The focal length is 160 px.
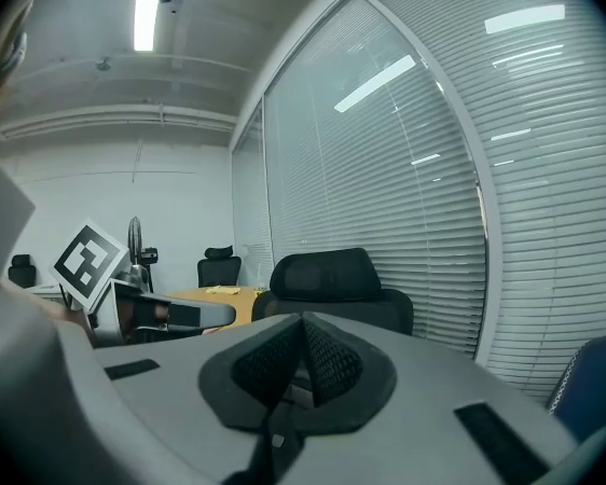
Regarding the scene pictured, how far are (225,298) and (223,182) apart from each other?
1653mm

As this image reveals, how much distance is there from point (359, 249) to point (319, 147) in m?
0.50

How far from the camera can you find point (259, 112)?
118.7cm

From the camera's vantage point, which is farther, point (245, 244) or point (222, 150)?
point (222, 150)

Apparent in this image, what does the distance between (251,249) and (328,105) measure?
1.23 metres

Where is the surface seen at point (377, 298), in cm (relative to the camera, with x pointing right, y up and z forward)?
(22.2, -16.8, 45.0)

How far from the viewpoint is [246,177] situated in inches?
57.58

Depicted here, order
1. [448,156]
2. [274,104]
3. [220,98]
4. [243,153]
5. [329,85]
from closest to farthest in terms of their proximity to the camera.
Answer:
[448,156] < [329,85] < [274,104] < [243,153] < [220,98]

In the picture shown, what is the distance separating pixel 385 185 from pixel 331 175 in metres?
0.25

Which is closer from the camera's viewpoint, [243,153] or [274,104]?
[274,104]

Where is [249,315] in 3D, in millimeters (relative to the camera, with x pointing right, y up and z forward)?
(-239, -329, 688)

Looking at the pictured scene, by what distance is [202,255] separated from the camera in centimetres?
180.9

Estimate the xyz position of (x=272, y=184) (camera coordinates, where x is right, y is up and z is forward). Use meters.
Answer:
(-0.208, 0.386, 1.042)

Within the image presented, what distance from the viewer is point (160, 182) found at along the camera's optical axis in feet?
5.20

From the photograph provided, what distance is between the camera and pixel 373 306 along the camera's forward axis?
0.44m

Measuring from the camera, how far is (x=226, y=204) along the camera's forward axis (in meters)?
1.98

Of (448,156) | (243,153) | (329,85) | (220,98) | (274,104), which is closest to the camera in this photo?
(448,156)

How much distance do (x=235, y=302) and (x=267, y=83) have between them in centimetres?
165.1

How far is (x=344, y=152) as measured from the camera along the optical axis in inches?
22.58

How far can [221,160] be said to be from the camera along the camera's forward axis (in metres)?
1.98

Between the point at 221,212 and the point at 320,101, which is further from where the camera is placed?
the point at 221,212

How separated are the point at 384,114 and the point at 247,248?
1.46 metres

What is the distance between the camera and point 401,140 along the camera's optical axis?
1.303 ft
